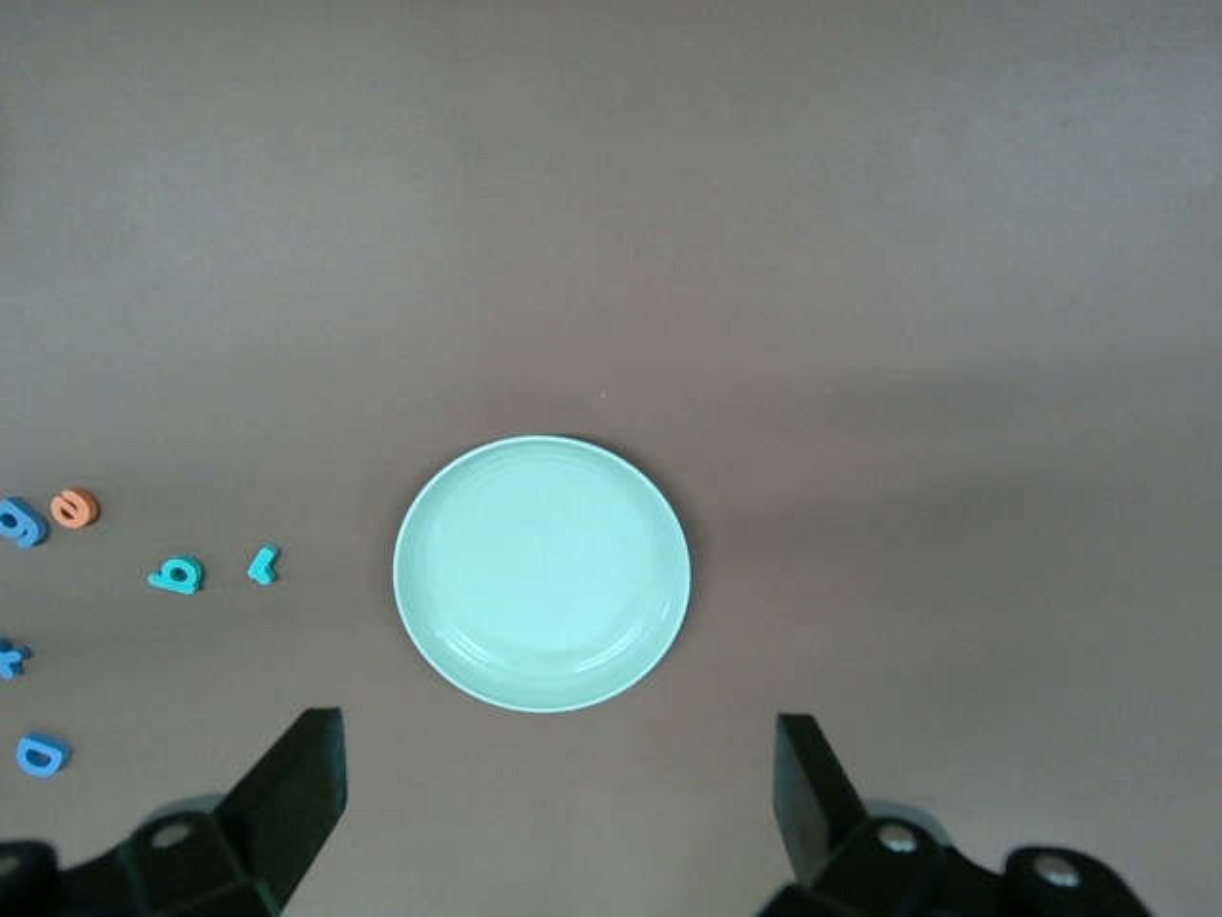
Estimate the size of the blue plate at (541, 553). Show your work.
True size ≈ 19.9 cm
Edges: (394, 574), (690, 574)
Apparent size = 690 − 394 = 296 px
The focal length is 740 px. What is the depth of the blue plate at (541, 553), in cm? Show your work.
Depth = focal length × true size / apparent size = 740 × 19.9 / 296 = 49.7 cm
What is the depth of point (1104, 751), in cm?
55.4
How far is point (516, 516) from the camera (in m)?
0.507
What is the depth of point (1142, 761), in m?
0.556
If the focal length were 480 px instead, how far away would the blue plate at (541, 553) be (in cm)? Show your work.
Depth = focal length × true size / apparent size = 480 × 19.9 / 296 = 32.3 cm
